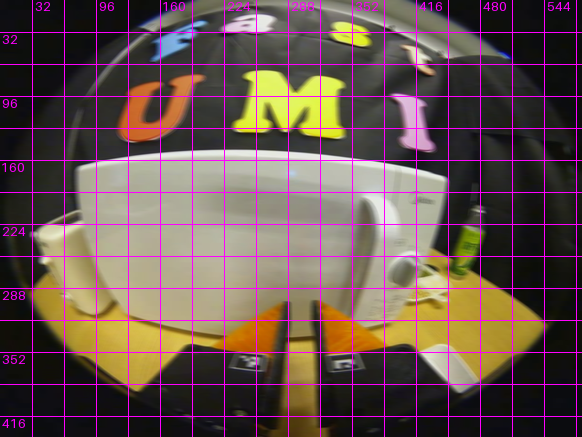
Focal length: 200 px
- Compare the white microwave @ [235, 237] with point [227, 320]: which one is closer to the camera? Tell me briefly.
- Pretty sure it's the white microwave @ [235, 237].
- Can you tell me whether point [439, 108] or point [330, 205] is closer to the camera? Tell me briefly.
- Point [330, 205], it seems.
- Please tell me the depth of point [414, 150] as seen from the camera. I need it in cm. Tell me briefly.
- Roughly 57.7 cm.
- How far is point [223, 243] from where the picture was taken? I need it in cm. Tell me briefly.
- About 15.2 cm from the camera.
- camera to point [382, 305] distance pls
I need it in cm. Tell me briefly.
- I'd say 19.5 cm.
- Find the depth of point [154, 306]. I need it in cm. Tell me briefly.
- Estimated at 16.7 cm.
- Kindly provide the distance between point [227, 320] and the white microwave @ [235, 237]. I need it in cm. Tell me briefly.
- Somewhere around 11.6 cm.
